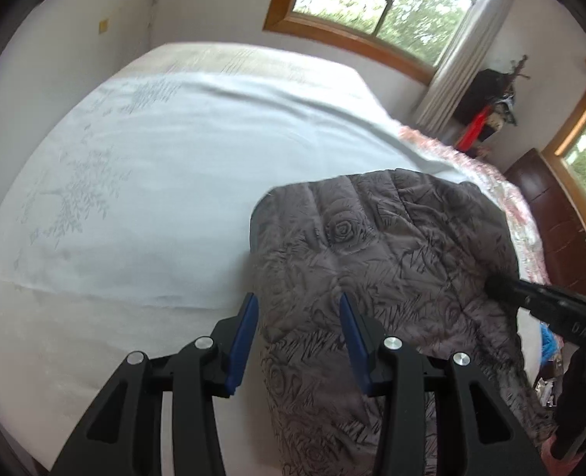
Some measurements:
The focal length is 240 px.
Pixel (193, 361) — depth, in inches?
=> Maybe 2.5 inches.
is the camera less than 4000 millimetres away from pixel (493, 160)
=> Yep.
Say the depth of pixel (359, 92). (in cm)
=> It's roughly 69.3 centimetres from the lens.
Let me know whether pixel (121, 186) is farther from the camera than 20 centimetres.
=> Yep.
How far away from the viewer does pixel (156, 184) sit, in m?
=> About 0.295 metres.
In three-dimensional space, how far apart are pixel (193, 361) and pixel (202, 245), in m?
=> Roughly 0.207 metres in a straight line.
